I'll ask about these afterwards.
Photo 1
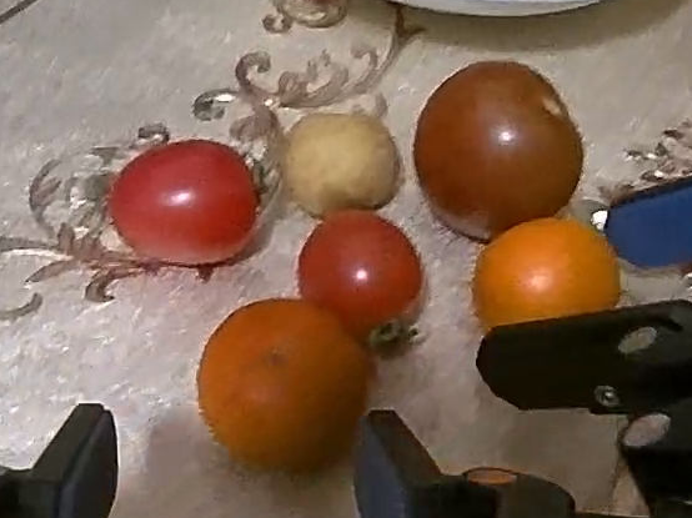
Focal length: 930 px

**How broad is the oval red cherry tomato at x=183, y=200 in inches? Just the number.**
1.4

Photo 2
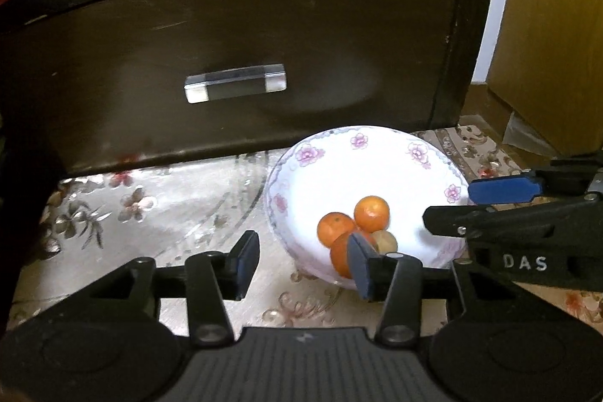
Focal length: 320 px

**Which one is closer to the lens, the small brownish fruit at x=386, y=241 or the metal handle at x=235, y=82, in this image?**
small brownish fruit

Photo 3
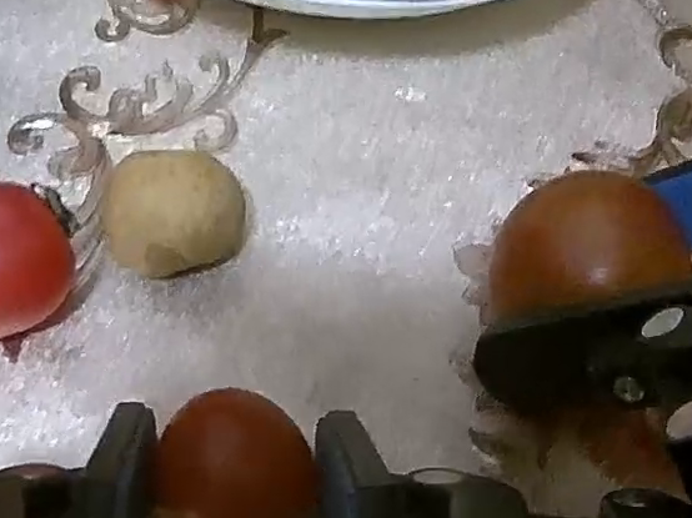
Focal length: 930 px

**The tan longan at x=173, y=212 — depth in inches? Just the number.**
7.0

